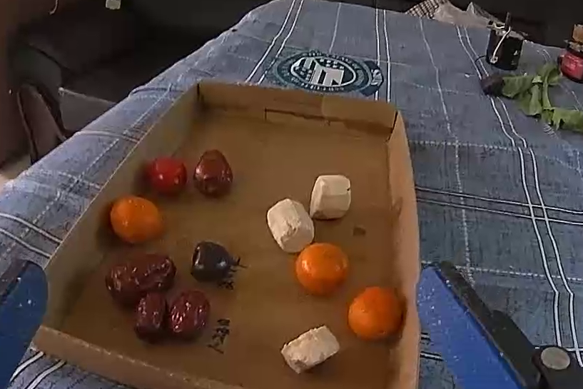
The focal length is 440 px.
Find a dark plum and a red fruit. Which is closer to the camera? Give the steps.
Dark plum: pixel (212, 261), depth ≈ 26.1 cm
Red fruit: pixel (165, 174), depth ≈ 32.8 cm
Compare the depths: 26.1 < 32.8
Answer: dark plum
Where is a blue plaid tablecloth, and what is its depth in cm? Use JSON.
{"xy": [556, 226], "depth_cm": 30.0}
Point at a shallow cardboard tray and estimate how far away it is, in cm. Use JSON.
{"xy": [403, 218], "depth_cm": 28.8}
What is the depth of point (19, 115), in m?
1.571
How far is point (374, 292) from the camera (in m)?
0.229
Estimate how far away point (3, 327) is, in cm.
7.9
